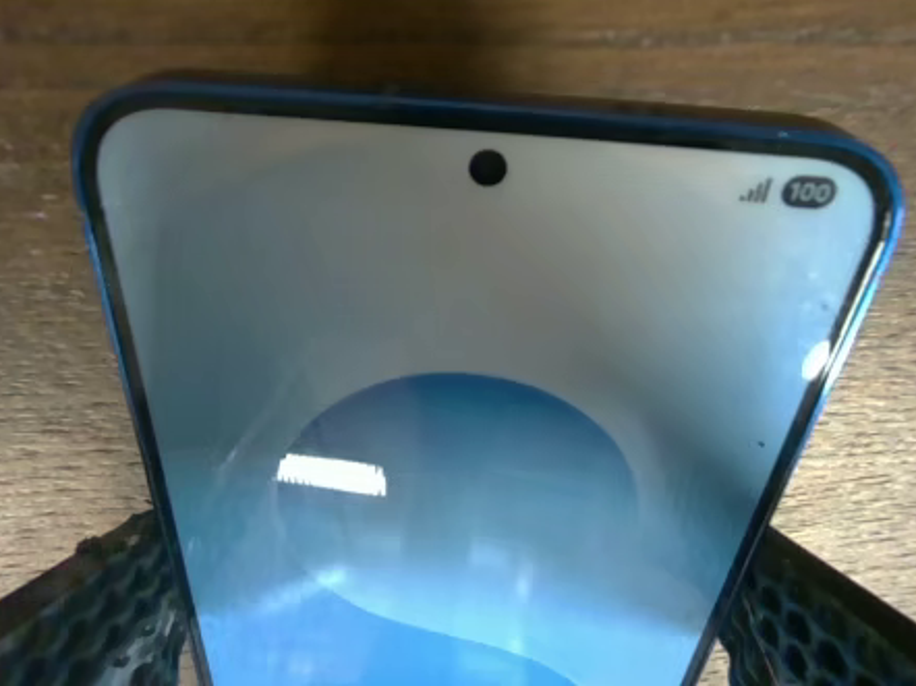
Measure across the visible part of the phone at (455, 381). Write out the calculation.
True span ≈ 7.5 cm
Edge pixels: (125, 381), (832, 381)
Span in the image = 832 - 125 = 707 px
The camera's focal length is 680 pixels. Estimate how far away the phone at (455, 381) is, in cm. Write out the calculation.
Depth = focal length * true span / span in the image = 680 * 7.5 / 707 = 7.2 cm
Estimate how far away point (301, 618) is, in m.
0.086
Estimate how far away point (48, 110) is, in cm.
9.1
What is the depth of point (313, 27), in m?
0.091
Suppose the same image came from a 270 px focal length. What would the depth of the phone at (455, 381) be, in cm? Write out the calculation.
Depth = focal length * true span / span in the image = 270 * 7.5 / 707 = 2.9 cm
